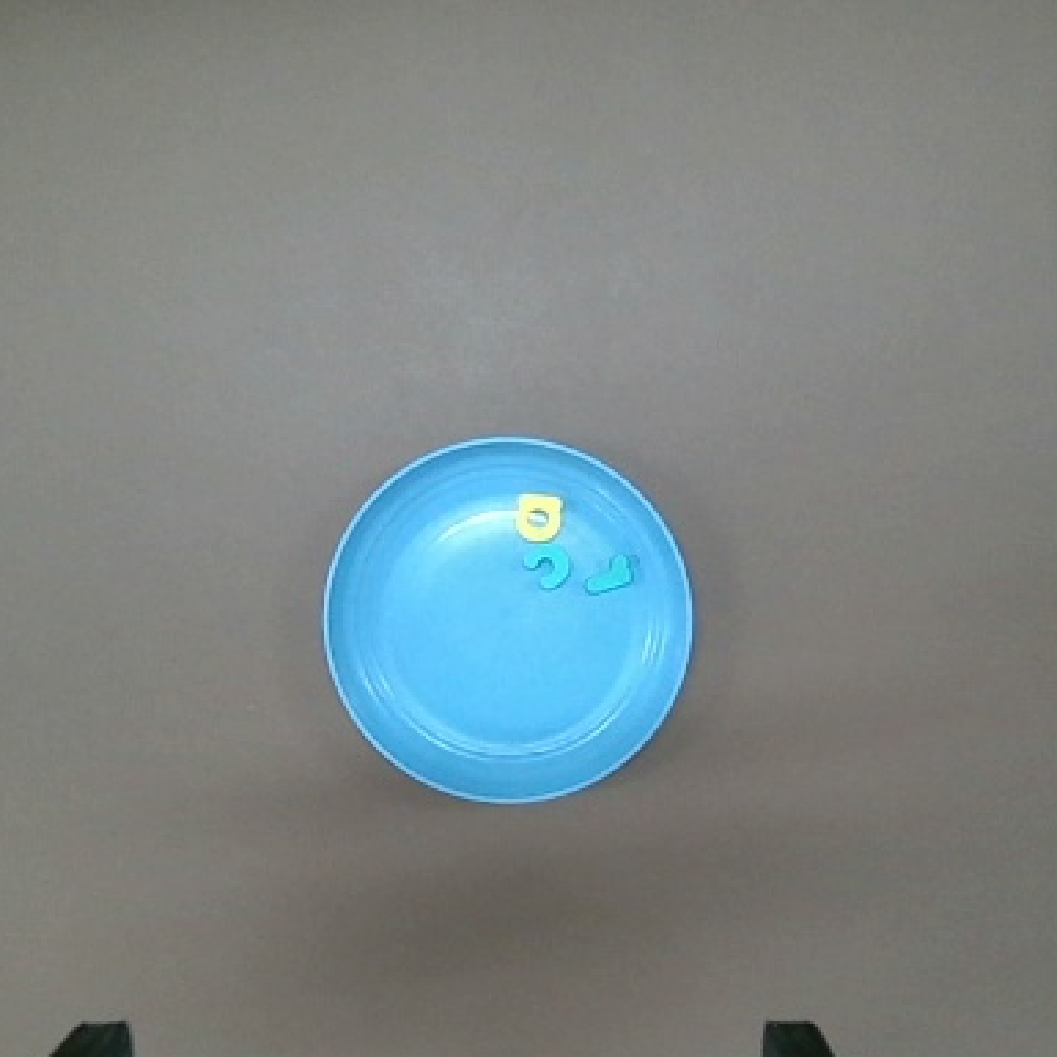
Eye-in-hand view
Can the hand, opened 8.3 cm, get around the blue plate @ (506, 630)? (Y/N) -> N
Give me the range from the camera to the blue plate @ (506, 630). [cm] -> 59
